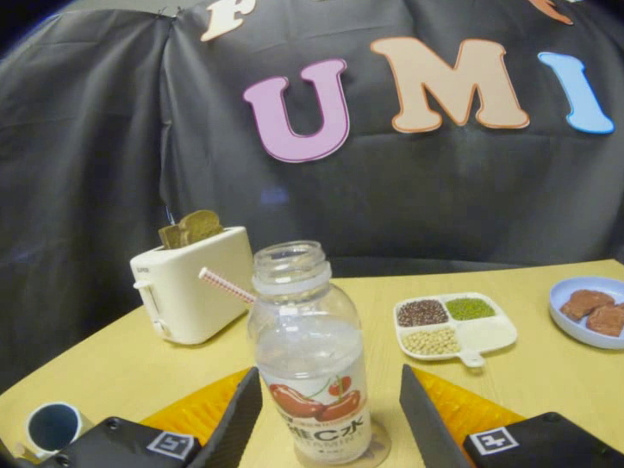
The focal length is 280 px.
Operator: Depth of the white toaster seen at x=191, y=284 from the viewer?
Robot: roughly 0.387 meters
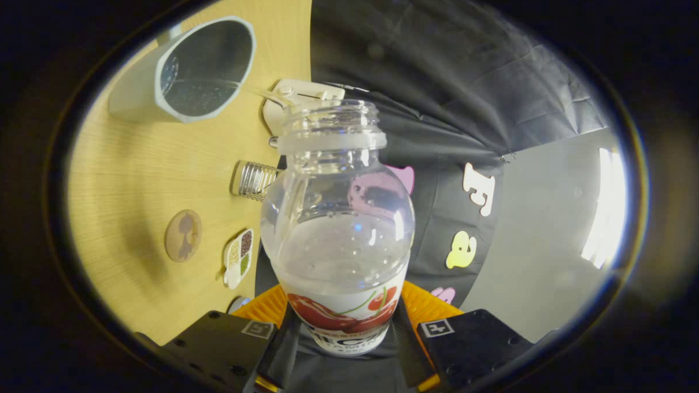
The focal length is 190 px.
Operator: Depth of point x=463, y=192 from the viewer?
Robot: roughly 1.006 meters
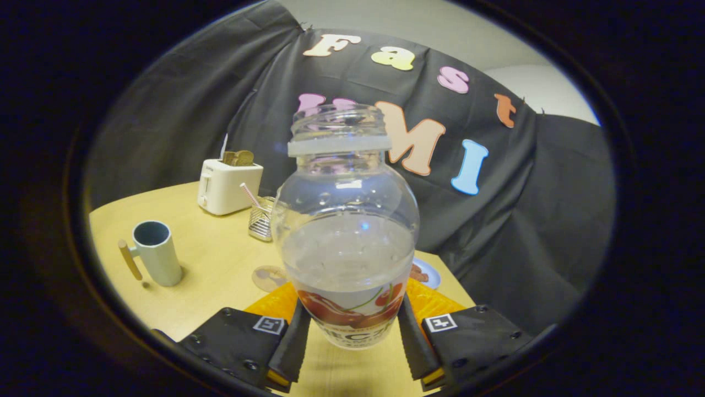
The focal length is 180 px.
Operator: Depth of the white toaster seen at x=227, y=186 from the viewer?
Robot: roughly 0.420 meters
